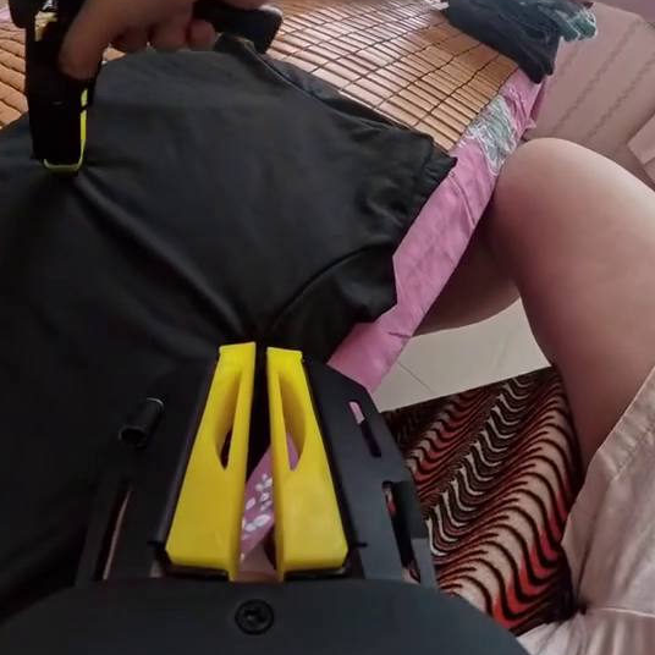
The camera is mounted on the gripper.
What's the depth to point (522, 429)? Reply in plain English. Depth: 25.6 cm.
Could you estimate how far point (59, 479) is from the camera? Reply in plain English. Roughly 12.8 cm.
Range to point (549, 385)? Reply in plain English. 25.9 cm or so.
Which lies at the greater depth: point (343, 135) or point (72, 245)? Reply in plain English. Point (343, 135) is further away.
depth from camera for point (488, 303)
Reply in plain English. Depth: 44.6 cm.
